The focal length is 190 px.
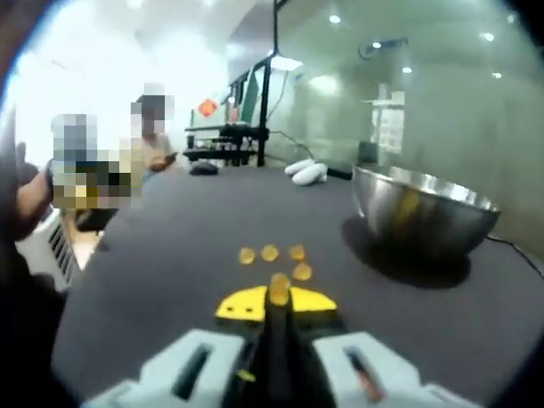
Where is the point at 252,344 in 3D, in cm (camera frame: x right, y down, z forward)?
(-0.8, 5.2, 5.5)

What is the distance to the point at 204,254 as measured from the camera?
0.18 m

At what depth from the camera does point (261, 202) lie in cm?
33.3

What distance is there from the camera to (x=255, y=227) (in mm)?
242

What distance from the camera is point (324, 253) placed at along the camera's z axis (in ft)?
0.62

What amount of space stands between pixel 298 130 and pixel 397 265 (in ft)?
3.38

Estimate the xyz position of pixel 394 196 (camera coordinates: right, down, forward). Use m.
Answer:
(0.098, -0.006, 0.126)

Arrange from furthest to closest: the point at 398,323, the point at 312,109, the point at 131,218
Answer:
1. the point at 312,109
2. the point at 131,218
3. the point at 398,323

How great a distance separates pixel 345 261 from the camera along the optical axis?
0.574ft

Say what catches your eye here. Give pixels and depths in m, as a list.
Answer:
- stainless steel bowl (422, 220): 0.112 m
- dark tabletop (164, 254): 0.168 m

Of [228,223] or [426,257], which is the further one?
[228,223]

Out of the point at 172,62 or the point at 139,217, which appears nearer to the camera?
the point at 139,217

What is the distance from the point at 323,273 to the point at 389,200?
0.286ft

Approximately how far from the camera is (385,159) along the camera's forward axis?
55.7 centimetres

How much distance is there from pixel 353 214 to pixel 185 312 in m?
0.29

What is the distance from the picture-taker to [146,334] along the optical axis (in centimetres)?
7.9

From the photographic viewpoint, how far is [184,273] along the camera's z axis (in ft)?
0.48

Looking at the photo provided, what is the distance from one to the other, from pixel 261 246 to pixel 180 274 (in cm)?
9.2
